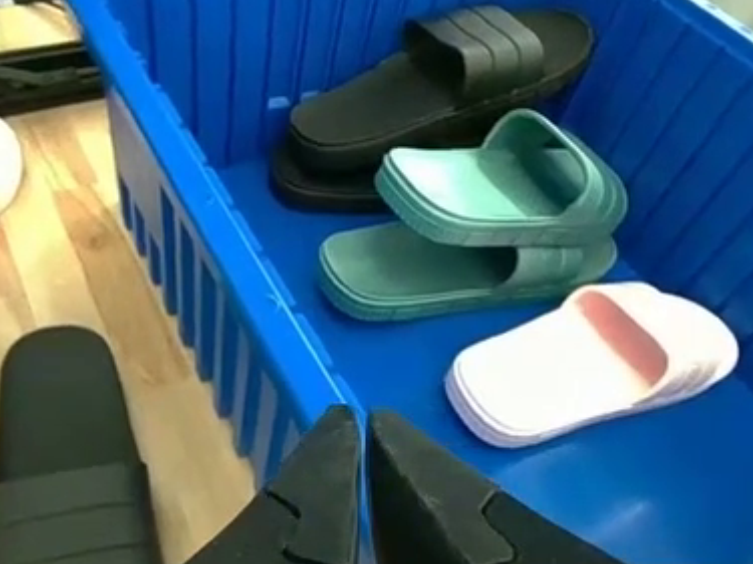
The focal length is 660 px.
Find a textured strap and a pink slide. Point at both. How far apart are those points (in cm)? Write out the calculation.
Textured strap: at (470, 47), depth ≈ 51.1 cm
Pink slide: at (631, 348), depth ≈ 46.8 cm
Gap in the image plane ≈ 25.7 cm
Depth gap = 51.1 − 46.8 = 4.3 cm
Straight-line distance = √(gap in the image plane² + depth gap²) = √(25.7² + 4.3²) = 26.1 cm
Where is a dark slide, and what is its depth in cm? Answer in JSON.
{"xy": [69, 526], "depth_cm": 33.7}
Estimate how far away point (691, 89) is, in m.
0.50
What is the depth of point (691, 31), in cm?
48.7
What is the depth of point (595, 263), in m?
0.54
